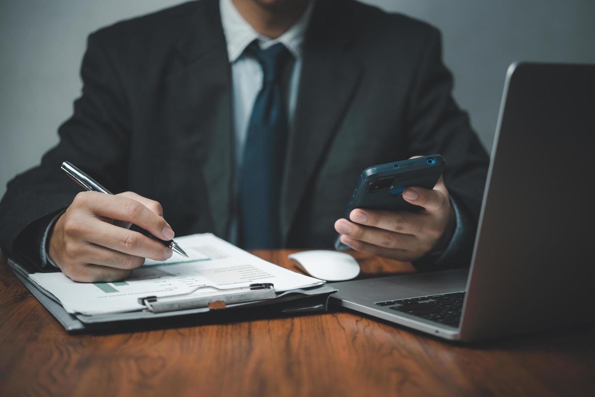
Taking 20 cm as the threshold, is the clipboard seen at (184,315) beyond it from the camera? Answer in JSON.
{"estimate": true}
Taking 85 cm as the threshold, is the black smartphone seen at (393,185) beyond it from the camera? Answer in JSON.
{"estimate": false}
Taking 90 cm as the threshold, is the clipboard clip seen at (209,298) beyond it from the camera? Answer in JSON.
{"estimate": false}
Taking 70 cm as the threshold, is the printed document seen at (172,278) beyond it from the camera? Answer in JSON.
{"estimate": false}
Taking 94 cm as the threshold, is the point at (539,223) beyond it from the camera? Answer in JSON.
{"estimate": false}
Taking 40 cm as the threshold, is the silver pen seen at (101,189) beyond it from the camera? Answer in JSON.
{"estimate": true}
